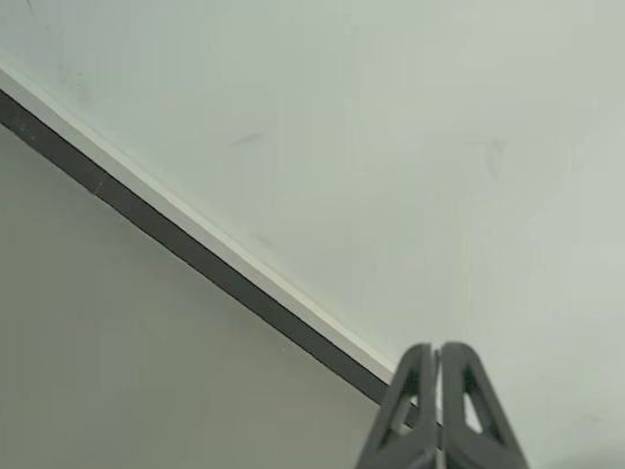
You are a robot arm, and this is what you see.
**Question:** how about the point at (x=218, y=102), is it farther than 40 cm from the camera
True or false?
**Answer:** true

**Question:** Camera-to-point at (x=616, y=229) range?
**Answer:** 56.2 cm

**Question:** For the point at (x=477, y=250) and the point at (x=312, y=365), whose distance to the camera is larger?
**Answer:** the point at (x=312, y=365)

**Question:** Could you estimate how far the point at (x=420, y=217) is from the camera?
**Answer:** 62.8 cm

